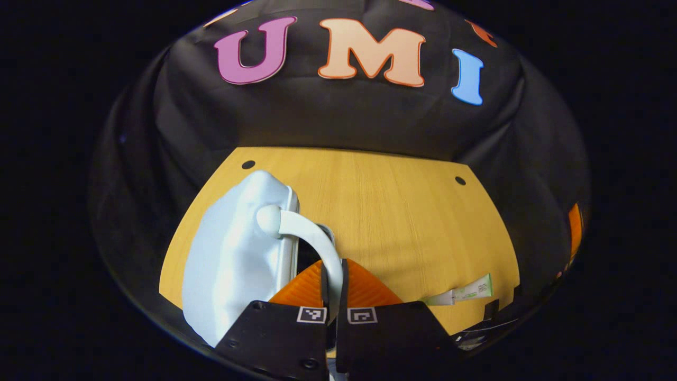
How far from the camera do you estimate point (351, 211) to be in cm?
43.5

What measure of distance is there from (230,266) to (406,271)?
13.57 inches

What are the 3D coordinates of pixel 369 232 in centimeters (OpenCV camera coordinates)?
(7.7, 10.5, 39.3)

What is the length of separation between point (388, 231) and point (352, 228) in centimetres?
9.0

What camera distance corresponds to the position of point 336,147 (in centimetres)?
63.6

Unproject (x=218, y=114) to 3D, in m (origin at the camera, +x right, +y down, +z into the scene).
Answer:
(-0.473, -0.355, 0.474)

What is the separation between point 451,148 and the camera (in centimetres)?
58.8

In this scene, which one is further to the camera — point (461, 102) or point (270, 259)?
point (461, 102)

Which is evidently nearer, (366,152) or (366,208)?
(366,208)

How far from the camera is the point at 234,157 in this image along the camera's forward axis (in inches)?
23.96

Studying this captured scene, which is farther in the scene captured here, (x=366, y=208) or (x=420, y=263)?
(x=366, y=208)

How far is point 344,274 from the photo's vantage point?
10.8 cm

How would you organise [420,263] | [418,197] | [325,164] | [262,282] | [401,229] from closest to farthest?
1. [262,282]
2. [420,263]
3. [401,229]
4. [418,197]
5. [325,164]

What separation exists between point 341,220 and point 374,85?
18.05 inches

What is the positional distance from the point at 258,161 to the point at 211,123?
30.9cm

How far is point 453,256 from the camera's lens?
13.25 inches

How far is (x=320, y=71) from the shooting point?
1.222 ft

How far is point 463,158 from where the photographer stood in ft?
2.055

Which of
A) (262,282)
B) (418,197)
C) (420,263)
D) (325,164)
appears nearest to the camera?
(262,282)

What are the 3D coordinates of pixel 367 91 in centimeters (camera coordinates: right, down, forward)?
(9.2, -35.8, 42.8)

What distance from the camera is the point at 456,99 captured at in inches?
15.50

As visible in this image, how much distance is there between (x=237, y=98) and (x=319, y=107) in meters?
0.307

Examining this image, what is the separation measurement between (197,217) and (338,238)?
440 millimetres
